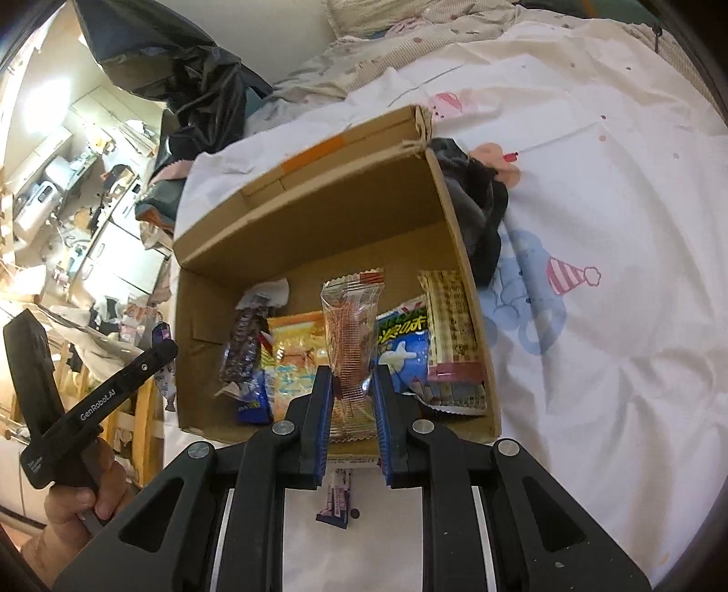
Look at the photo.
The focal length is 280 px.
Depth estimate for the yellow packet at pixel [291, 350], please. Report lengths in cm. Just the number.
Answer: 19.0
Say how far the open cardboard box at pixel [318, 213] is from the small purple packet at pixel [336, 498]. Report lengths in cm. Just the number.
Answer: 24.3
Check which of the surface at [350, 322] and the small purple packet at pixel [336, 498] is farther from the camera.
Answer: small purple packet at pixel [336, 498]
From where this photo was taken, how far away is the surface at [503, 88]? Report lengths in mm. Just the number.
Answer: 287
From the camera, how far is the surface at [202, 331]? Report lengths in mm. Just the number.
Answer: 277
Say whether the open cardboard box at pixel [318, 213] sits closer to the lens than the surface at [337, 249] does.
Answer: yes
